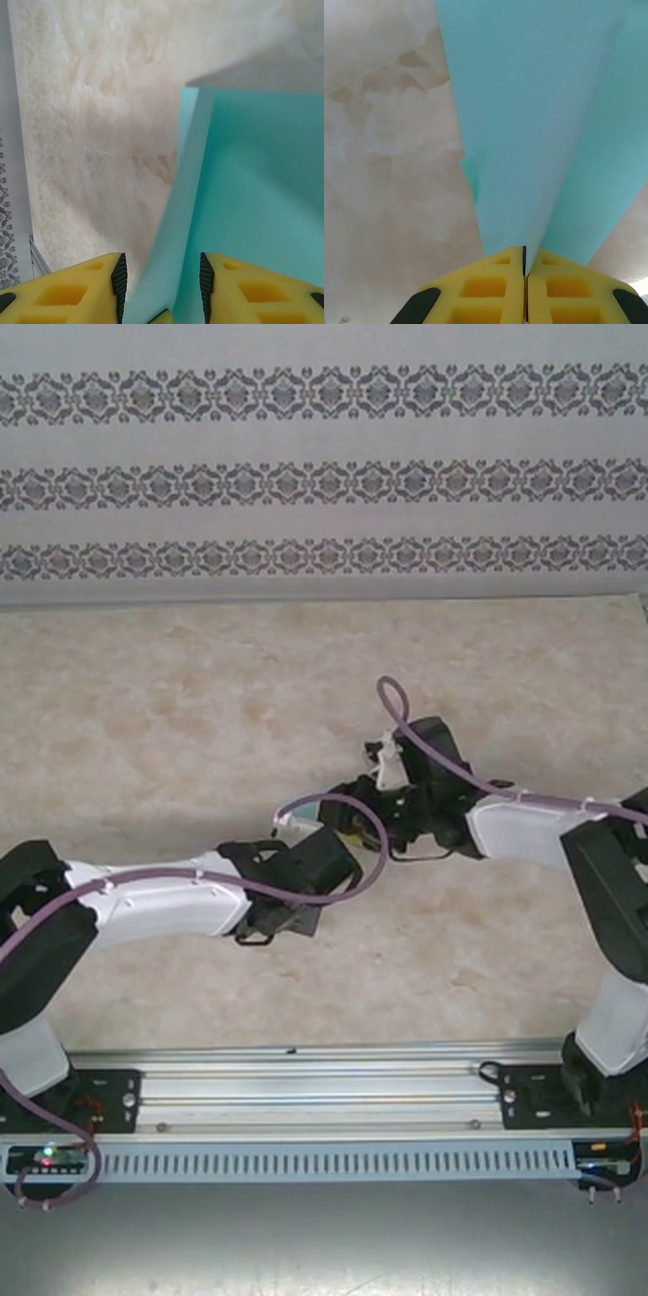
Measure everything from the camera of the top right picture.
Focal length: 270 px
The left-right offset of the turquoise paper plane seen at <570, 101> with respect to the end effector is 0.02m to the right.
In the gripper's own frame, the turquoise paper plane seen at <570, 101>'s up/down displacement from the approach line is 0.05m up.
